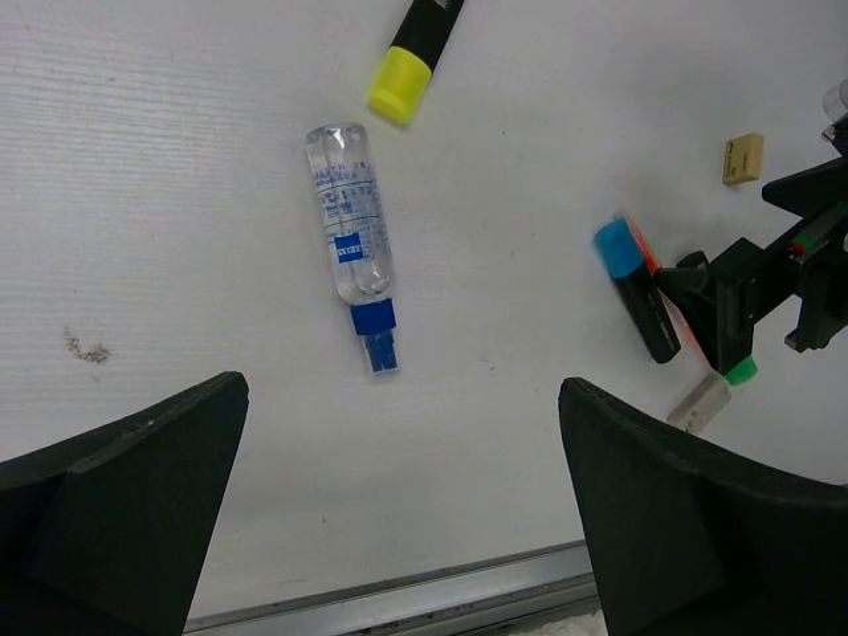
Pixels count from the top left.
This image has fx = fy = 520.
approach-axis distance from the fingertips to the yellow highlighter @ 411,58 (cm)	21
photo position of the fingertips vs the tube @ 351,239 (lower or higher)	lower
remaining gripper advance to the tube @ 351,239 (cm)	12
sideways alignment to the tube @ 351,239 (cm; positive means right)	-3
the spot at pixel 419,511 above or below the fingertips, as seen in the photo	below
